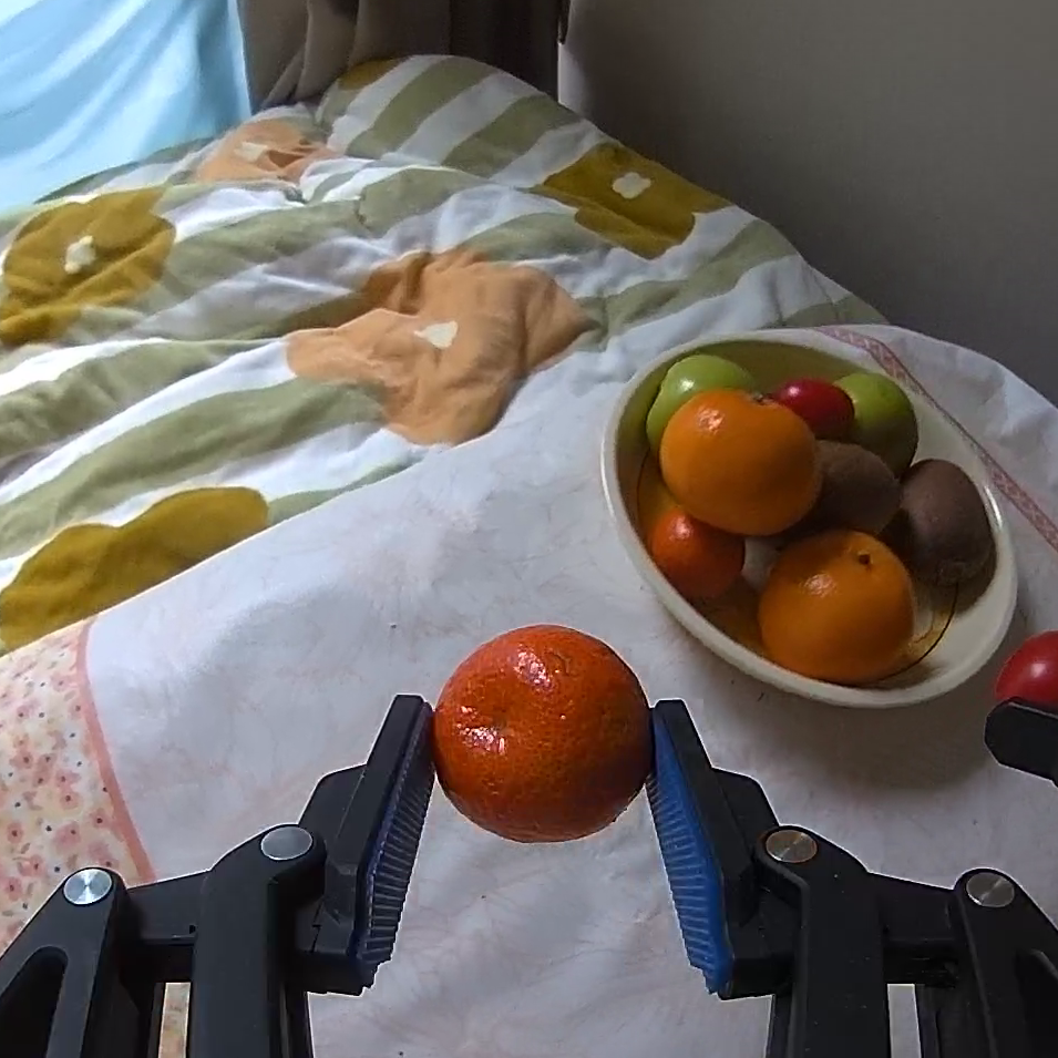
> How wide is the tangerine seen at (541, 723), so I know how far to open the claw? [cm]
Something like 3.6 cm.
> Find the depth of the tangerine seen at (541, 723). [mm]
Its depth is about 102 mm.
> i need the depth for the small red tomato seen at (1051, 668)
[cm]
Depth: 13.6 cm.
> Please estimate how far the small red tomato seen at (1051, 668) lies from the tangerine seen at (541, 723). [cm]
approx 13.5 cm
